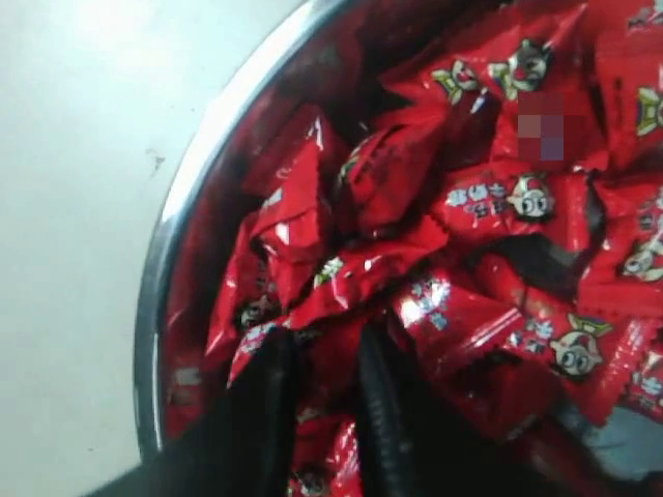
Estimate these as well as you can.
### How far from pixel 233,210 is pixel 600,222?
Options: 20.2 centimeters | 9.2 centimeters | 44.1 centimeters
9.2 centimeters

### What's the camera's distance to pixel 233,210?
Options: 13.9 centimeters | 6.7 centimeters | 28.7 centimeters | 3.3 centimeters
13.9 centimeters

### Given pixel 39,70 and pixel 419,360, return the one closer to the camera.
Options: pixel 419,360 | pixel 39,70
pixel 419,360

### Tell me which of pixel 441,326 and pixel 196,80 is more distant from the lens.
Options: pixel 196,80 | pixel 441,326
pixel 196,80

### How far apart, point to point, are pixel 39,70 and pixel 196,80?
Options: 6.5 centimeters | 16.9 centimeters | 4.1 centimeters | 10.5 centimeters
6.5 centimeters

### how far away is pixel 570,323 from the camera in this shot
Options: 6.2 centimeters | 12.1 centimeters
12.1 centimeters

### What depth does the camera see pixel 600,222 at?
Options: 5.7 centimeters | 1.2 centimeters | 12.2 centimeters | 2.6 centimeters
12.2 centimeters

